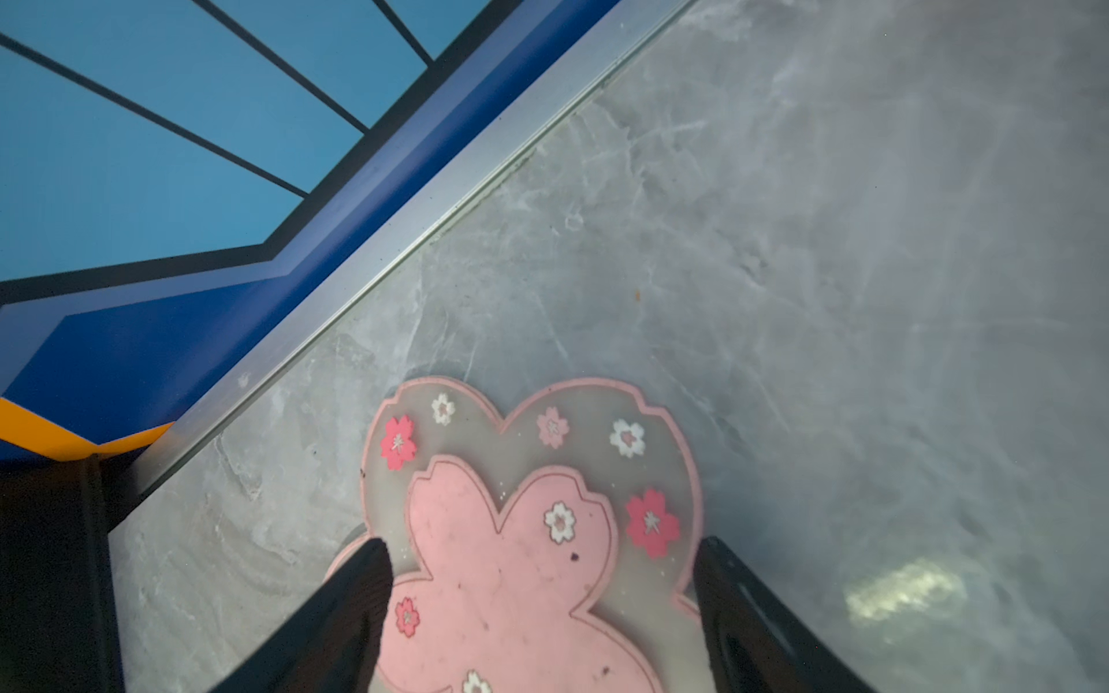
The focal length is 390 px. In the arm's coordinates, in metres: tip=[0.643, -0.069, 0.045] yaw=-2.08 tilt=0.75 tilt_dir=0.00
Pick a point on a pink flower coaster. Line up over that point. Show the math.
Pink flower coaster: pixel (540, 585)
Going straight down, the gripper lands at: (570, 529)
Offset right in the picture: about -0.010 m
Offset up in the picture: about -0.016 m
Picture right, in the arm's axes = (cos(yaw), sin(yaw)) = (cos(-2.08), sin(-2.08)) = (-0.487, -0.873)
Picture up, in the arm's axes = (-sin(yaw), cos(yaw)) = (0.873, -0.487)
Move = offset right * picture right + offset up * picture up = -0.010 * (-0.487, -0.873) + (-0.016) * (0.873, -0.487) = (-0.009, 0.017) m
Target = tip + move = (0.643, -0.069) + (-0.009, 0.017) = (0.634, -0.052) m
Length of the move = sqrt((-0.009)^2 + 0.017^2) = 0.019 m
Already lined up (within 0.02 m)? 0.019 < 0.02, so yes
